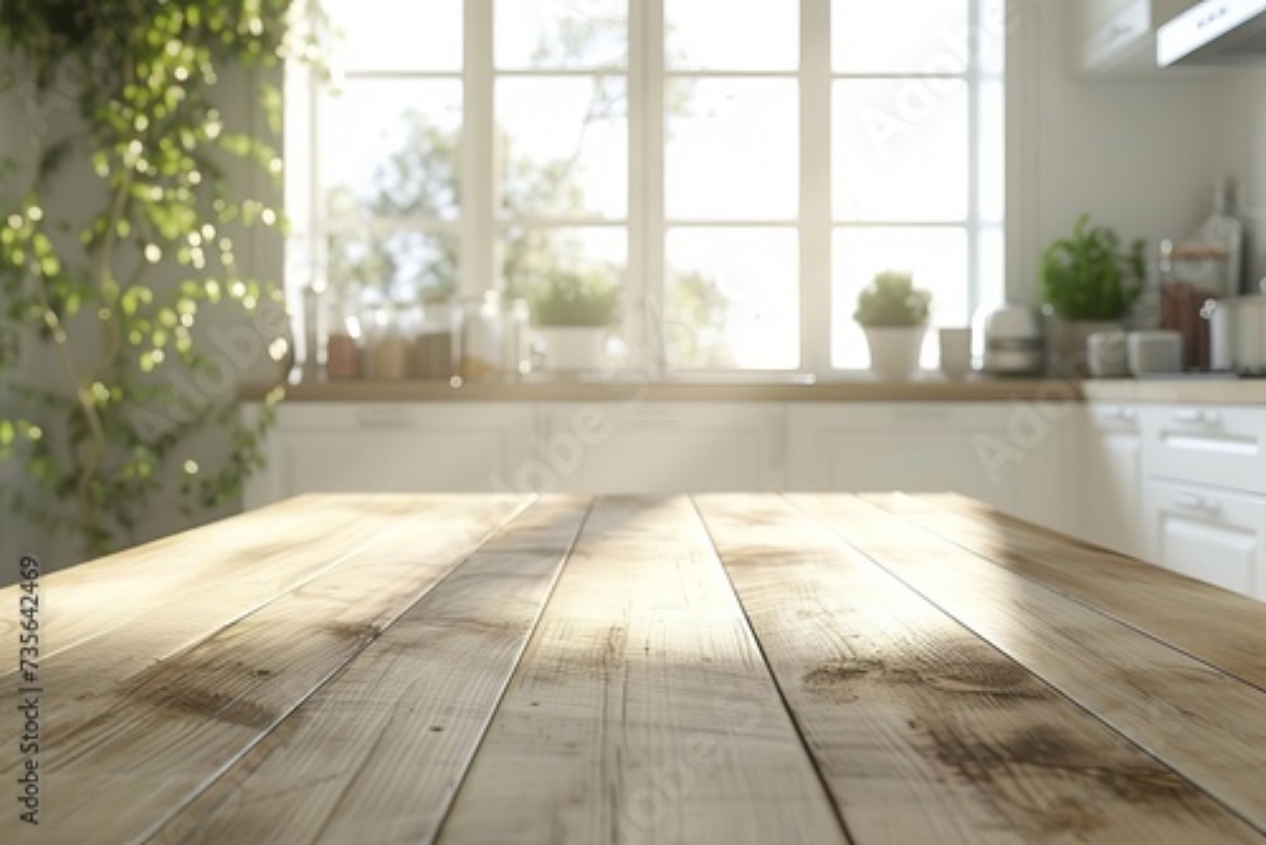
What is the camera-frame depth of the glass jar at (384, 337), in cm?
410.5
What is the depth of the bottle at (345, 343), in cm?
412.1
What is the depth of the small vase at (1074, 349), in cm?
418.4
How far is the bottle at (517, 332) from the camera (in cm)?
423.8
